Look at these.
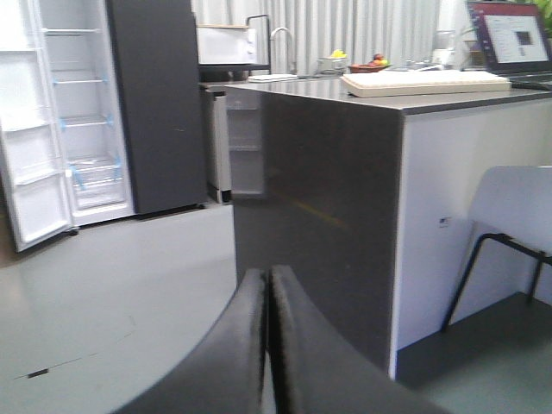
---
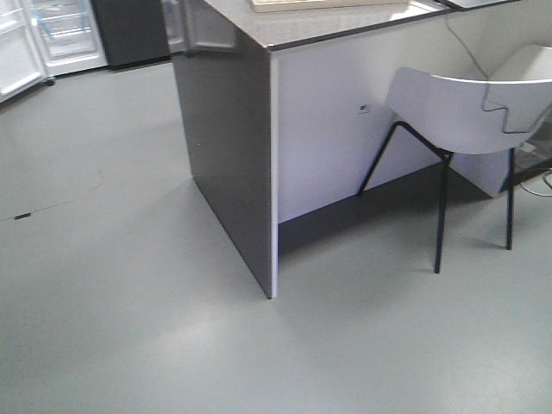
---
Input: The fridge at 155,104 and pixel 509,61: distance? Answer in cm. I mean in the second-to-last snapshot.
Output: 197 cm
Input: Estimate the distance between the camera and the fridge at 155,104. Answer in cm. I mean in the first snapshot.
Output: 264 cm
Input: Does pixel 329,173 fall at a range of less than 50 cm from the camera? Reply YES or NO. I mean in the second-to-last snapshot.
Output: NO
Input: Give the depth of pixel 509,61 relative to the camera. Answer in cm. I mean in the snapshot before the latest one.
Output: 125 cm
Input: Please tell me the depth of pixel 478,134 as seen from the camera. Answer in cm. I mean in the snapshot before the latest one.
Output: 136 cm
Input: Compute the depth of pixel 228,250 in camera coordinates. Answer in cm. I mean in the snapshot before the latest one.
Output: 232 cm
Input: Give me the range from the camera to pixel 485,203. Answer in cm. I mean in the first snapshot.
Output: 141 cm
